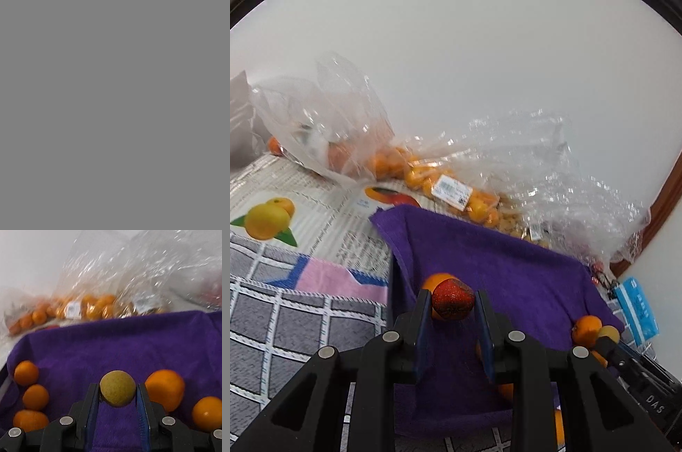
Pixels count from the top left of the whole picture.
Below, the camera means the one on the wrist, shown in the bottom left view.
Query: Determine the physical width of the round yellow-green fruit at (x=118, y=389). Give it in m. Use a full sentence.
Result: The width across the round yellow-green fruit at (x=118, y=389) works out to 0.026 metres.
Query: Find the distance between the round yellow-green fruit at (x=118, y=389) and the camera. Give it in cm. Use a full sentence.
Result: The range from the camera to the round yellow-green fruit at (x=118, y=389) is 10.9 centimetres.
